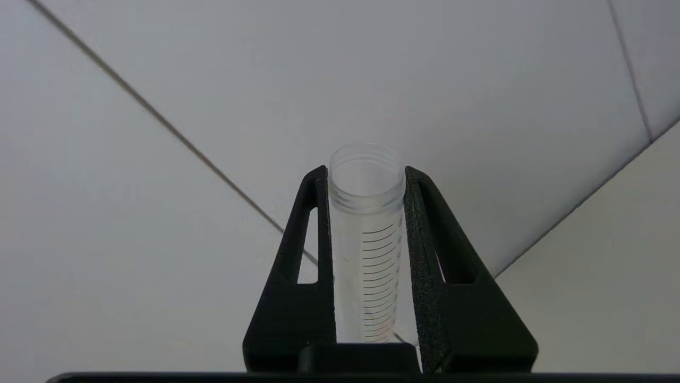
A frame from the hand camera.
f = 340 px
Q: Is the spot at (489, 153) at a shallower depth than the spot at (153, 291)? True or false?
A: False
Q: Figure out the depth difference between the spot at (567, 300) and the closer spot at (168, 233)
A: Approx. 0.058 m
Q: Please tell me the depth of the spot at (277, 149) as seen from the camera.
A: Approx. 0.310 m
Q: Estimate how far the spot at (567, 300) lies from the spot at (489, 153) in the physical scene.
A: Approx. 0.179 m
